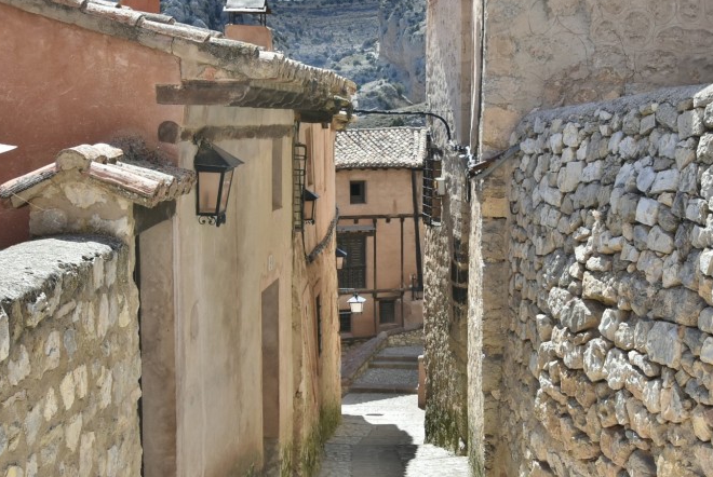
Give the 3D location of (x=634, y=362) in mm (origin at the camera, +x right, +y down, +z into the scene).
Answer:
(1479, 659, 5465)

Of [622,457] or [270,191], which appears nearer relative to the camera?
[622,457]

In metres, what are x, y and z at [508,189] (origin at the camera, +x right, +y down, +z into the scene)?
(1.24, -0.40, 8.45)

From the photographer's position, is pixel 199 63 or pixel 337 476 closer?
pixel 199 63

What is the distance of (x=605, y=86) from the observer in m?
7.66

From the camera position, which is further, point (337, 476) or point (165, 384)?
point (337, 476)

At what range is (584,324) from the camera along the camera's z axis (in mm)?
6221

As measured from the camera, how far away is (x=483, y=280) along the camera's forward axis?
870 centimetres

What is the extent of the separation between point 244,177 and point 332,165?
8.72 metres

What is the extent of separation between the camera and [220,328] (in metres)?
7.40

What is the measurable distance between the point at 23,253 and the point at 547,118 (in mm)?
4275

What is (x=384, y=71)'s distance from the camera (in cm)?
5582

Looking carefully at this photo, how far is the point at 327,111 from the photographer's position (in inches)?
457

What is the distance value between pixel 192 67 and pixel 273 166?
407 cm

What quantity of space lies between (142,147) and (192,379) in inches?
57.5

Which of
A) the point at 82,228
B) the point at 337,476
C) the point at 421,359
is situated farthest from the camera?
the point at 421,359

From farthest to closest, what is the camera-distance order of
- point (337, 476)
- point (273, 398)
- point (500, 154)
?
point (337, 476) → point (273, 398) → point (500, 154)

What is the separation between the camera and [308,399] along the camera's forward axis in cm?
1215

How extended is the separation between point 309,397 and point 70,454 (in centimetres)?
831

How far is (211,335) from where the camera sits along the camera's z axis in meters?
7.06

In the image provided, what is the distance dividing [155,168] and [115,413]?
4.97 ft

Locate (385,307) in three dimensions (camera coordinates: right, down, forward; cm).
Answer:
(82, 196, 2975)

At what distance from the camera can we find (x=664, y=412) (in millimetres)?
5038
